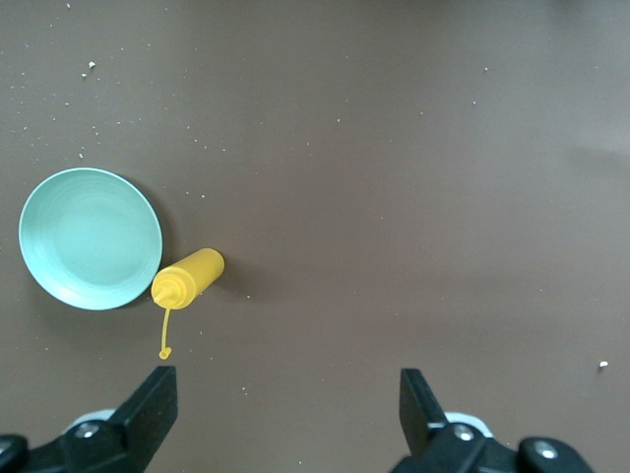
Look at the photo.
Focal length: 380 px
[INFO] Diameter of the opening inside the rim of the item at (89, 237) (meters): 0.186
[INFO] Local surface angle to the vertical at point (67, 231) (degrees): 88
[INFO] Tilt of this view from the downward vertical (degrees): 8
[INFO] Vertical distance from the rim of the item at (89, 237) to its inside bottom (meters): 0.021
